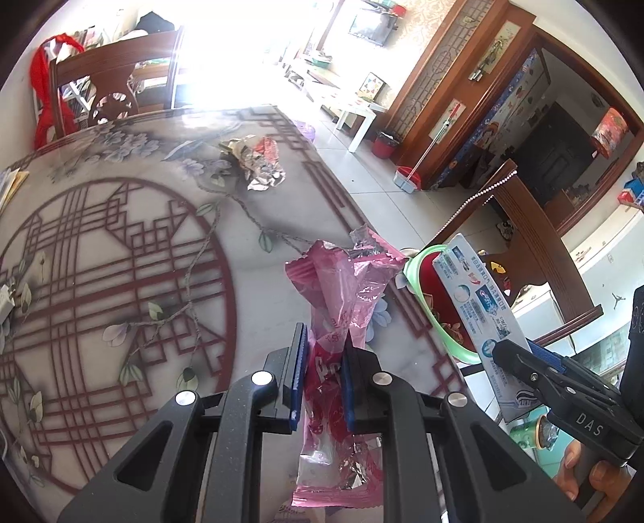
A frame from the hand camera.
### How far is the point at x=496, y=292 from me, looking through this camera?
5.7 in

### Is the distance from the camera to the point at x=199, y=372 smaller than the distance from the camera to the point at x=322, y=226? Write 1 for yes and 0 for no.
1

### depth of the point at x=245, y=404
2.6 in

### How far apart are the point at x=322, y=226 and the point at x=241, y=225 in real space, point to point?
4.5 in

